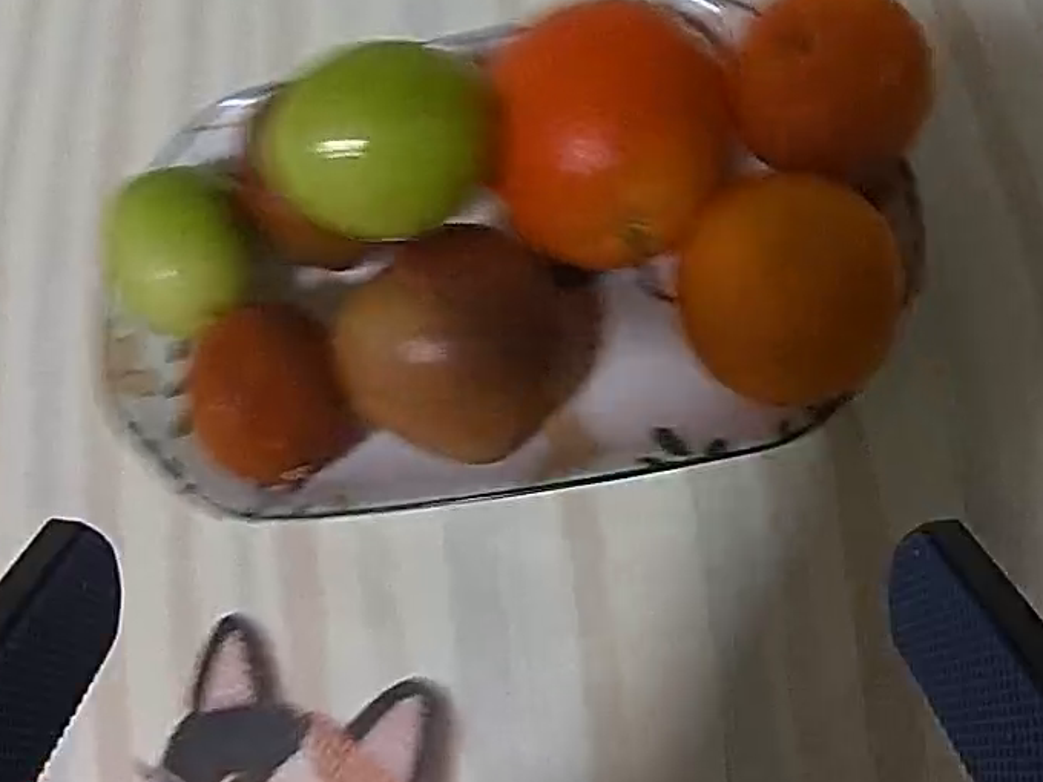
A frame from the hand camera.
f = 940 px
Question: How broad is the green apple at (378, 141)?
Answer: 60 millimetres.

Question: Find the depth of the green apple at (378, 141).
Answer: 236 millimetres.

Question: Estimate the camera's range to the fruit plate at (649, 411).
Answer: 277 millimetres.

